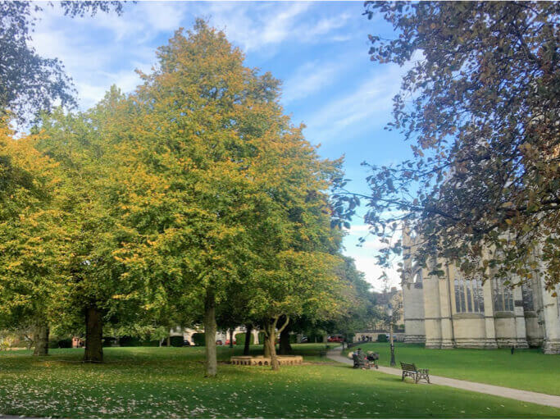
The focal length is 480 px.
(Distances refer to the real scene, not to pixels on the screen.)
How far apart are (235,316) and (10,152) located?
21136 millimetres

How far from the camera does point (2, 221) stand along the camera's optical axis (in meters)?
24.3

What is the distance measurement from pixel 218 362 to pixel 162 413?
25.1m

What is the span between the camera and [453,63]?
36.4 ft

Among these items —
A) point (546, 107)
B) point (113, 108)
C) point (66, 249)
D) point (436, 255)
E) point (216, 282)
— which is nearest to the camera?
point (546, 107)

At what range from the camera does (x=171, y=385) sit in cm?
1750

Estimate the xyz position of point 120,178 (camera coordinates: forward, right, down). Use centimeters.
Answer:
(2098, -708, -141)

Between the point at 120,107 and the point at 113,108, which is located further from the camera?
the point at 113,108

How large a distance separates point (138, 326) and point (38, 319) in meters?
16.7

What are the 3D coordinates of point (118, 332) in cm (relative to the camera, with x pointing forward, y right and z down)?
(4946, -1695, 1286)

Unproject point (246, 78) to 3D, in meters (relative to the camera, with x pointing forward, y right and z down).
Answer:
(25.40, -1.81, -7.04)

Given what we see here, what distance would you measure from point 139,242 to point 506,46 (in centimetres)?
1567

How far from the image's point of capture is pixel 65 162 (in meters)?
30.1

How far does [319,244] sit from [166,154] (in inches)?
431

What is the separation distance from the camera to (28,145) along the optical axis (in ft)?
84.5

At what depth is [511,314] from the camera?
214 feet

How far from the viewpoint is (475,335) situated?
217 feet

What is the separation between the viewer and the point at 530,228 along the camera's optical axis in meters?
9.12

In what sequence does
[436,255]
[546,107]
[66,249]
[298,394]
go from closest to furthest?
[546,107] < [436,255] < [298,394] < [66,249]

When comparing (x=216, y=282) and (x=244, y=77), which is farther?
(x=244, y=77)

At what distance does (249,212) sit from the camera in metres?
21.3

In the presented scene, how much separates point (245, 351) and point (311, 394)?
27.8 metres

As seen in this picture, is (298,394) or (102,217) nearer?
(298,394)
